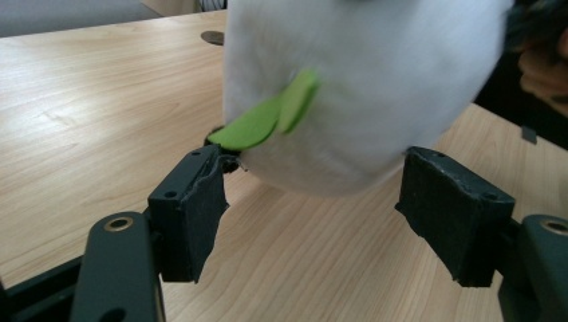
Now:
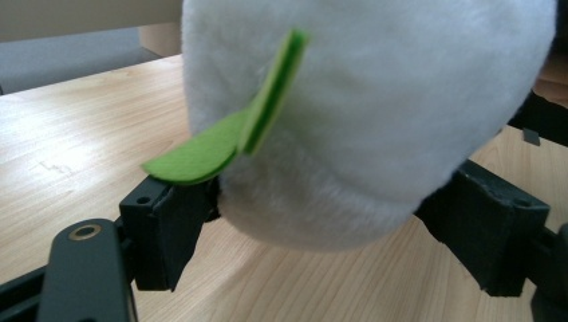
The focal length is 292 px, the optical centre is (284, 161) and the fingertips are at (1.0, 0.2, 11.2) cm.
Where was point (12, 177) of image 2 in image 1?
[15, 124]
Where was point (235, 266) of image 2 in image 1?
[237, 232]
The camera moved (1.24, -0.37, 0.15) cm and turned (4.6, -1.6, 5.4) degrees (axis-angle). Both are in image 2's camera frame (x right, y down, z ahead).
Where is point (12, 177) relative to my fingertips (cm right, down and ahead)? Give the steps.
Match in image 1: (15, 124)
Lens distortion: small
Corrected for the turn = (15, 124) rotated by (-4.6, 1.6, -5.4) degrees = (29, 173)
Disparity in x = 29 - 12 = 17 px
Pixels from centre = 29 - 284 = -255 px
Depth = (focal length × move right - pixels from centre × move ahead) / disparity = (292 × 1.24 - (-255) × 0.15) / 17 = (362.08 - (-38.25)) / 17 = 400.33 / 17 = 23.5 cm
Right of the camera ≈ -22.1 cm
Down from the camera ≈ 1.3 cm
From the fingertips = (right, down, depth) - fingertips = (-22.1, 1.3, 23.5) - (1.0, 0.2, 11.2) = (-23.1, 1.1, 12.3) cm
Between the fingers? no
